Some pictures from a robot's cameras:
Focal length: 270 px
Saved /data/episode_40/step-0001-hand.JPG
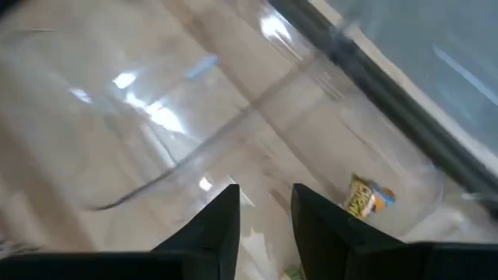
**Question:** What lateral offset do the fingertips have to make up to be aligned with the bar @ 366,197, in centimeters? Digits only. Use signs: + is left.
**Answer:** -10.7

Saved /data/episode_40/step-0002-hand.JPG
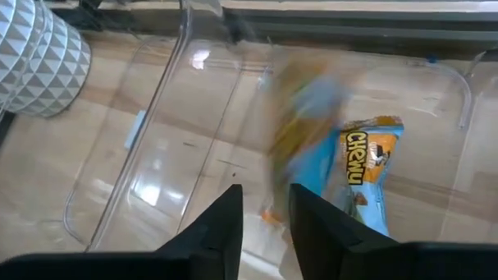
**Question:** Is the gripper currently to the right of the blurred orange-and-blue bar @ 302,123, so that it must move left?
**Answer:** No.

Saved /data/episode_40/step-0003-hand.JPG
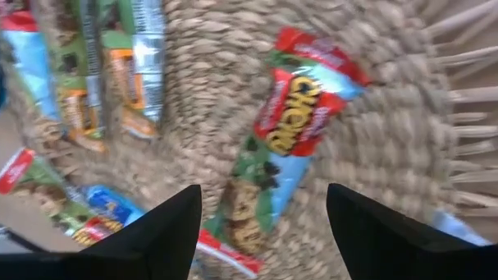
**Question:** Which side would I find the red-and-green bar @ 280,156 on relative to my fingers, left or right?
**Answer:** right

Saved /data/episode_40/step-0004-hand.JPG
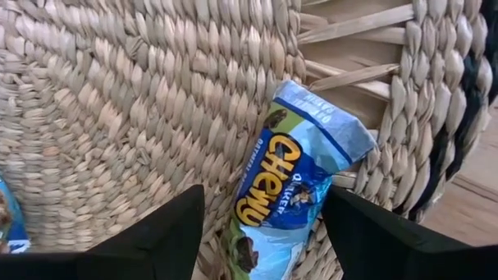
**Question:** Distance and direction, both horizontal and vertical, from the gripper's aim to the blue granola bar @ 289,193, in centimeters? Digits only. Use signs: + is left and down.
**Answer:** -0.8, -0.9

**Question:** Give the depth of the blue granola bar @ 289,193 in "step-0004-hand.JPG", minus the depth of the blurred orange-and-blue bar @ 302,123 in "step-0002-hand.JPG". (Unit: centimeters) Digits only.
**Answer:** -11.5

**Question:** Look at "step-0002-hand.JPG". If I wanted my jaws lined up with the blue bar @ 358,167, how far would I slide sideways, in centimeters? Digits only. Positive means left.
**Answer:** -6.3

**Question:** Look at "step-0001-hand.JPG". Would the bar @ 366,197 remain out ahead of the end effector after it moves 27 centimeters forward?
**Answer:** No.

